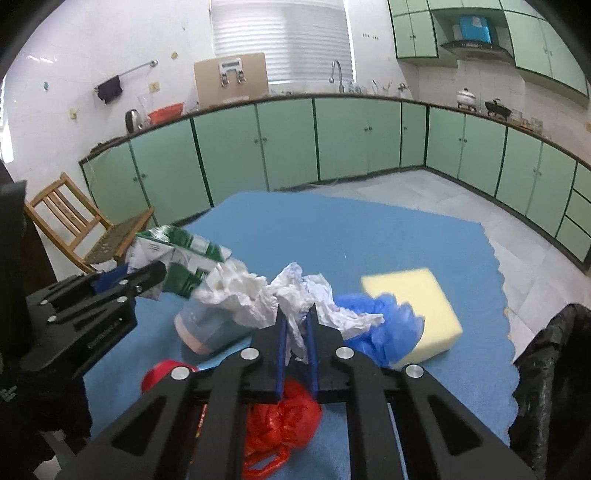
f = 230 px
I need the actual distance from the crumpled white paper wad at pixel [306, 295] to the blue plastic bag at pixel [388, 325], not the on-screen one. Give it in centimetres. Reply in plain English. About 5.5cm apart.
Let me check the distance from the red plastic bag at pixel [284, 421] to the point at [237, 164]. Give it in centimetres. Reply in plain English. Estimated: 160.0cm.
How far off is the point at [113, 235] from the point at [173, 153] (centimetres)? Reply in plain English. Looks like 77.5cm.
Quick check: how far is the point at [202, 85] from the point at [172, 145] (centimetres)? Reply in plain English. Around 53.1cm, point to point.
